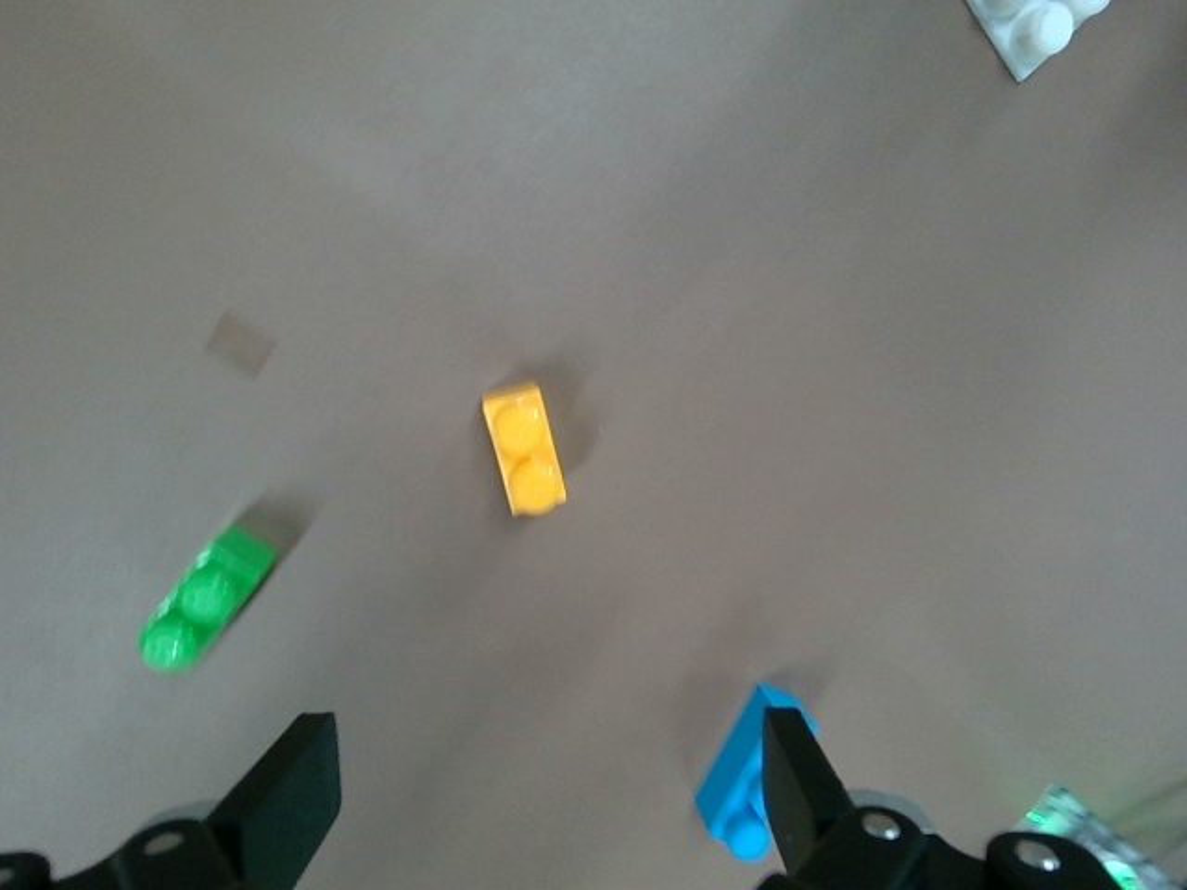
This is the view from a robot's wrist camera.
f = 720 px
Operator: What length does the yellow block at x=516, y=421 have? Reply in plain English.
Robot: Around 7 centimeters, longest side.
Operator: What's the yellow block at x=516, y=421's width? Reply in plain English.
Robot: About 3 centimeters, judging by the image.
